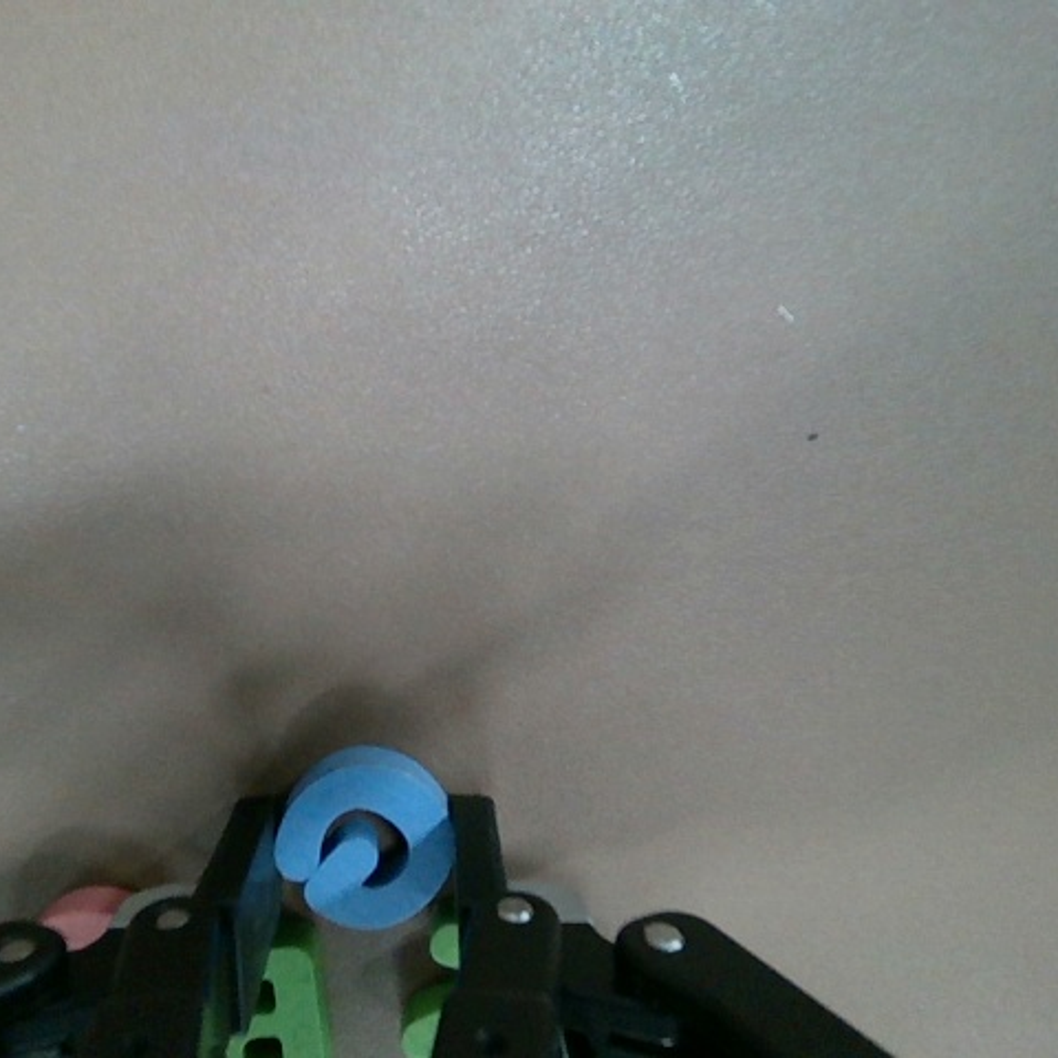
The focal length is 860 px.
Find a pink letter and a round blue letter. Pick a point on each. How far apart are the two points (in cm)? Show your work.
Pink letter: pixel (89, 907), depth ≈ 15.5 cm
Round blue letter: pixel (366, 836), depth ≈ 15.0 cm
Gap across the image ≈ 5.3 cm
Depth gap = 15.5 - 15.0 = 0.5 cm
Total distance = √(gap across the image² + depth gap²) = √(5.3² + 0.5²) = 5.3 cm
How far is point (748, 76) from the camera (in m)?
0.14
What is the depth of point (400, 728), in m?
0.15
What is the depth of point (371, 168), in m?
0.14
